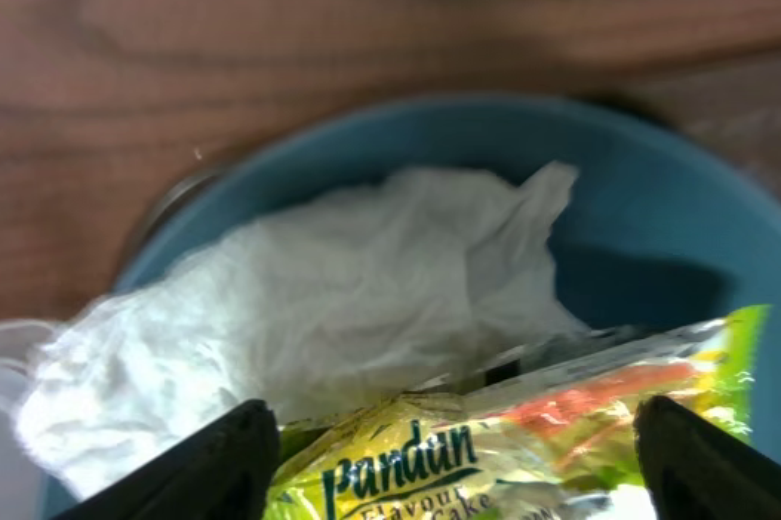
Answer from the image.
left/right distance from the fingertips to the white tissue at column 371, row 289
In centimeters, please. 1.9 centimeters left, roughly.
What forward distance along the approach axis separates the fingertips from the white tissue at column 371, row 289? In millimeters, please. Around 32 millimeters forward.
